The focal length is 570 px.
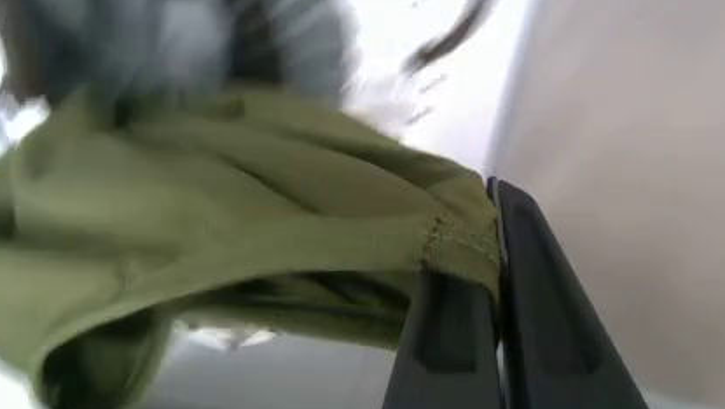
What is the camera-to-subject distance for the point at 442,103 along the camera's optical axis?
109.5 centimetres

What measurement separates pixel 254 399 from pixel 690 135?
820 millimetres

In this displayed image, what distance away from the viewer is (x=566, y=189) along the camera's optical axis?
3.253ft

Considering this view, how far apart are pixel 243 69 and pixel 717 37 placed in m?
0.757

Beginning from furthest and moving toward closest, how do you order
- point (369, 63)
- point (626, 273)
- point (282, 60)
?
point (626, 273), point (282, 60), point (369, 63)

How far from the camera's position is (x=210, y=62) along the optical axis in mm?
800

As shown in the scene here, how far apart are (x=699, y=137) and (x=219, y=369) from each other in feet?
2.747

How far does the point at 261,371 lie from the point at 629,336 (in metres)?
0.584

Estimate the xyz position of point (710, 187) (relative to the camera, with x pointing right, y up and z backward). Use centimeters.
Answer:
(53.7, 2.7, -80.9)

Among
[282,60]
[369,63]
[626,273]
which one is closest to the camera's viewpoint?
[369,63]

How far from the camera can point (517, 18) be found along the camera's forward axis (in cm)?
120.0

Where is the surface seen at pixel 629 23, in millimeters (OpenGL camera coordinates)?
(498, 340, -1000)

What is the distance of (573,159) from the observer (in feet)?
3.280

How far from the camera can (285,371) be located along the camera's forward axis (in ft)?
3.092

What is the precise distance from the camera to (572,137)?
101.8cm

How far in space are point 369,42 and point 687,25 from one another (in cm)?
68.2

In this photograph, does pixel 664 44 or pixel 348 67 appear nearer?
pixel 348 67

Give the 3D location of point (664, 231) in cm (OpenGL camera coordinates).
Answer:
(47.8, -4.2, -83.9)

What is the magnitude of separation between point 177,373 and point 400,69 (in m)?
0.587

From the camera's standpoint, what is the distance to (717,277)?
768 millimetres

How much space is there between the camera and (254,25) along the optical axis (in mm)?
737

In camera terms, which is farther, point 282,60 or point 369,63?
point 282,60

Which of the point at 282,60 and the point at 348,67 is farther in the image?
the point at 282,60
